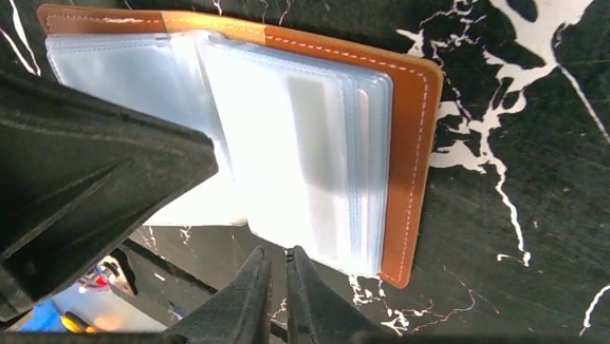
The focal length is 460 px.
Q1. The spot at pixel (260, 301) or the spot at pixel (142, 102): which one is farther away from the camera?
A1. the spot at pixel (142, 102)

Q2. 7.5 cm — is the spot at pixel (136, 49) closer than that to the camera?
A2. no

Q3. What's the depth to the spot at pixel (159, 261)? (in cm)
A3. about 35.9 cm

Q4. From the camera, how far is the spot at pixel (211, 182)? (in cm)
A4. about 20.4 cm

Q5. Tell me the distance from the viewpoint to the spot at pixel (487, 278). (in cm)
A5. about 17.0 cm

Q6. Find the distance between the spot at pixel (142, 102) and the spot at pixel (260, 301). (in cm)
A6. about 11.4 cm

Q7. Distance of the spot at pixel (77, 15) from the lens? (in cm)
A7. about 18.3 cm

